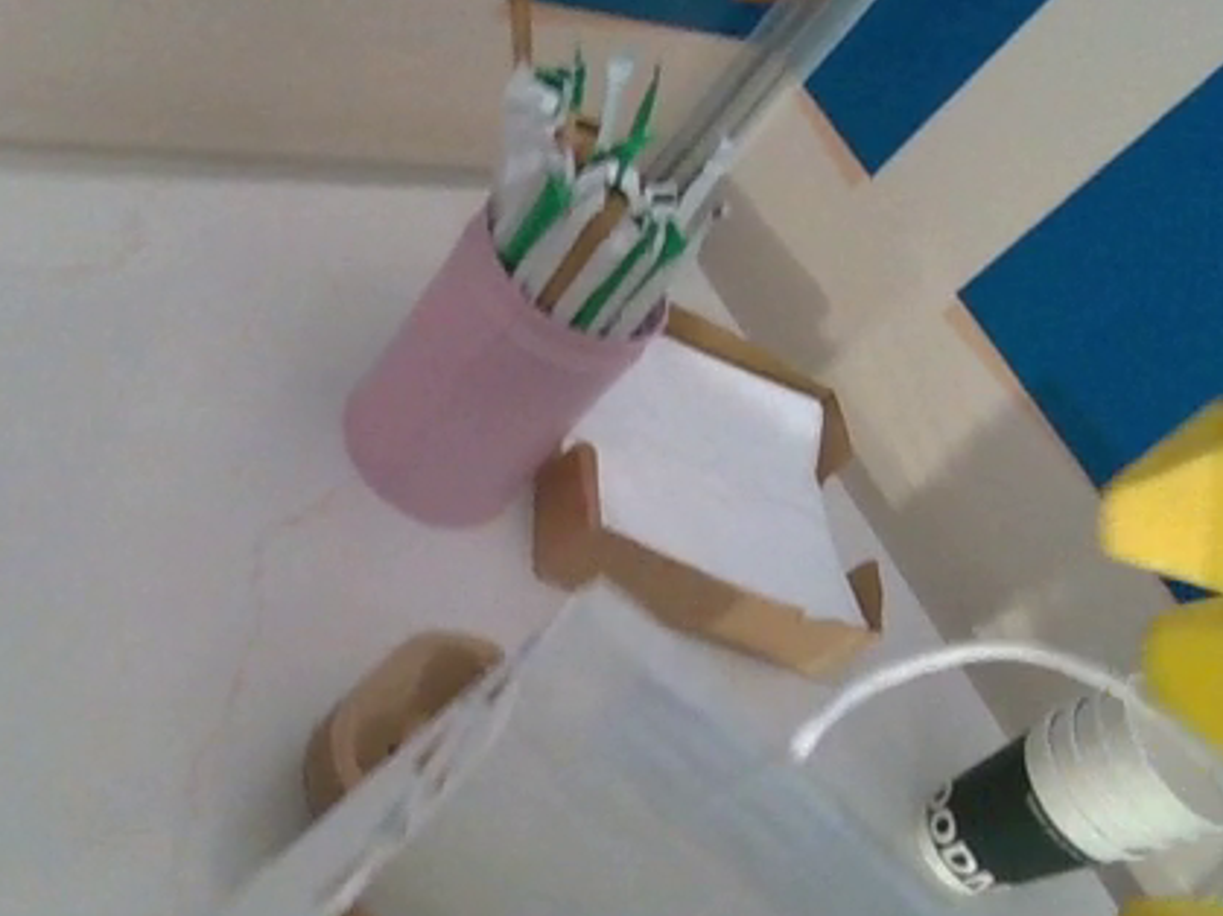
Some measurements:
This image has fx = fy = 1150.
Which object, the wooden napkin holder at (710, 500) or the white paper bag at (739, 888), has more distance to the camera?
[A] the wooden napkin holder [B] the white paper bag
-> [A]
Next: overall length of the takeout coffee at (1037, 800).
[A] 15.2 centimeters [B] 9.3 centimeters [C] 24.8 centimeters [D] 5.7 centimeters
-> [A]
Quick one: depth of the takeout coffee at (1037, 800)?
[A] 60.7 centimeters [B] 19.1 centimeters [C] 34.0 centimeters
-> [A]
